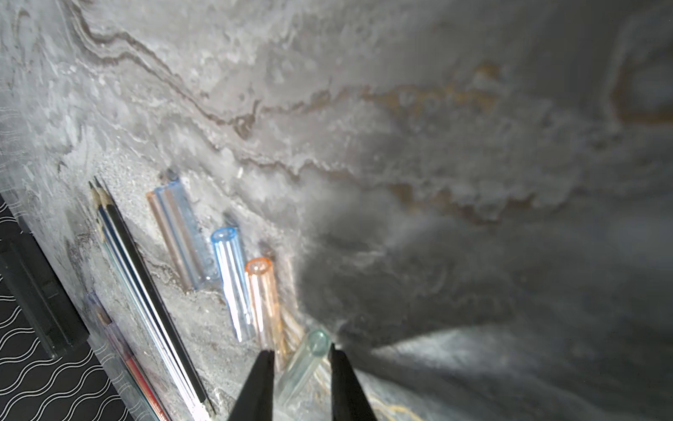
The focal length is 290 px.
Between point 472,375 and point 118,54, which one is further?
point 118,54

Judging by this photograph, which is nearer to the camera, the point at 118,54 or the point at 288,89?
the point at 288,89

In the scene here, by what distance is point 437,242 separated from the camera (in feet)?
0.217

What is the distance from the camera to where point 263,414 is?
0.242 feet

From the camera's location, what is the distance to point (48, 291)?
1.609 feet

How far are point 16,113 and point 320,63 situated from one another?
0.350m

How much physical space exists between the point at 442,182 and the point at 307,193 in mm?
36

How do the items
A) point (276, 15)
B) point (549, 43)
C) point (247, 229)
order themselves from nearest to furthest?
point (549, 43)
point (276, 15)
point (247, 229)

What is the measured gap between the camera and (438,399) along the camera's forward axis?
3.30 inches

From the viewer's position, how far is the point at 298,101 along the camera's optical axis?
0.232 feet

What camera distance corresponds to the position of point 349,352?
97 mm

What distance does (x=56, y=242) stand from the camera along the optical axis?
0.360 metres

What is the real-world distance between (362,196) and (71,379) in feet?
3.011

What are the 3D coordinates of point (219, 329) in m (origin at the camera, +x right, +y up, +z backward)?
(-0.065, -0.061, -0.152)

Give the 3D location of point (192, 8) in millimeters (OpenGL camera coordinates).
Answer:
(-42, 54, -78)

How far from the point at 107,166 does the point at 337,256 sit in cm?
16.0

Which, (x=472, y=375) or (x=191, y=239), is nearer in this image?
(x=472, y=375)

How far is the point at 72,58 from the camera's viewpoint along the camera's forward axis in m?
0.131

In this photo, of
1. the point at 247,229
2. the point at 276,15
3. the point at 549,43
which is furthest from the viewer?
the point at 247,229

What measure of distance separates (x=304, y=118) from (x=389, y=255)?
39 millimetres

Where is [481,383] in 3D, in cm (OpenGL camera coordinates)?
(3.5, -3.9, -7.4)

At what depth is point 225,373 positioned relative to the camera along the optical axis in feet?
0.563

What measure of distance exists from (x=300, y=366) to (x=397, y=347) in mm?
42
